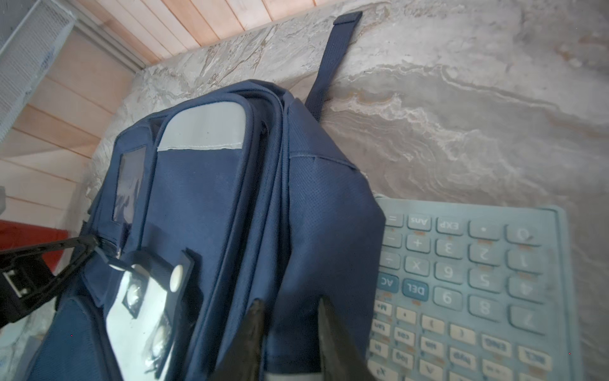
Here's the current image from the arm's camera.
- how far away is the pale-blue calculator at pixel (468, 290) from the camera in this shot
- Roughly 4.1 inches
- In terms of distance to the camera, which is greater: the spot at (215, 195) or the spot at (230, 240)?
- The spot at (215, 195)
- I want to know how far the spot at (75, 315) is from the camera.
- Roughly 7.9 inches
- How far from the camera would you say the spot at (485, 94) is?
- Roughly 5.2 inches
